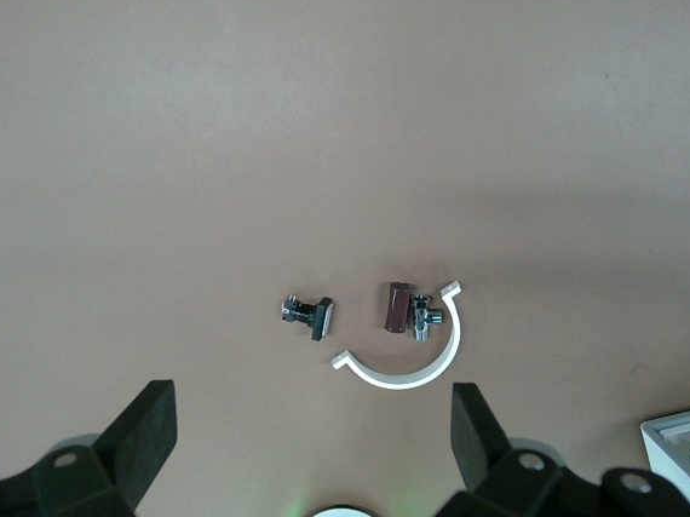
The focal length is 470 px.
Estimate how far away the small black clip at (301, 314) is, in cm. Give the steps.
Physical span ≈ 6.6 cm
Endpoints: (281, 311), (329, 320)
Span in pixels = √((329 - 281)² + (320 - 311)²) = 49 px
Distance = focal length · physical span / span in pixels = 470 · 6.6 / 49 = 63.3 cm
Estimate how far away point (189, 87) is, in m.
0.58
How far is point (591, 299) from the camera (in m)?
0.61
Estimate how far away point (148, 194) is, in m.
0.62
